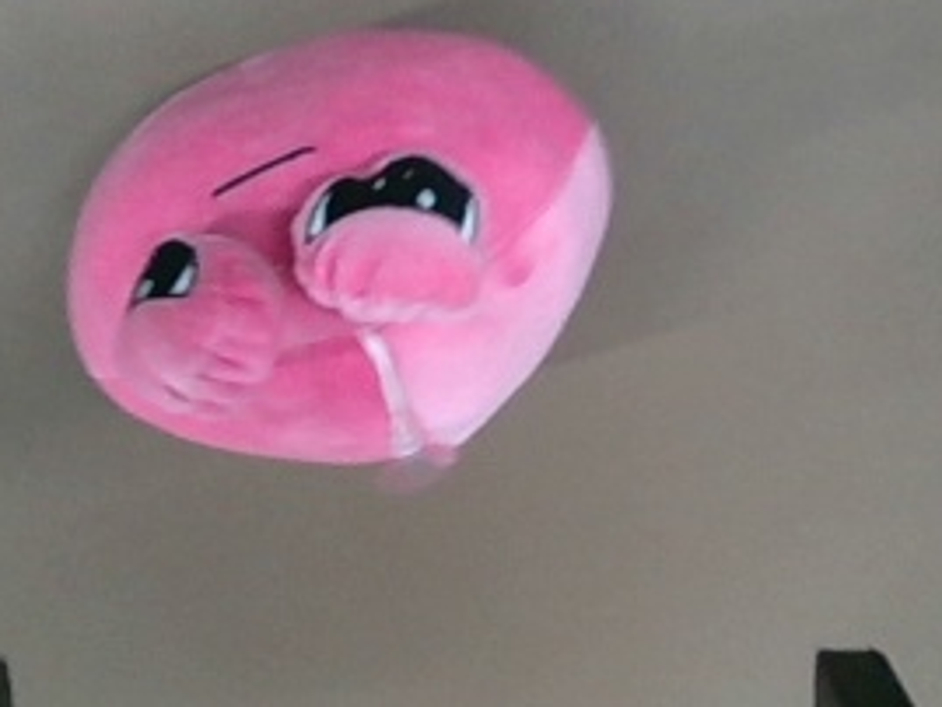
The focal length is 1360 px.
The pink toy at pixel (337, 246) is roughly 0.165m across.
Seen from the camera, the pink toy at pixel (337, 246) lies at a depth of 0.358m.
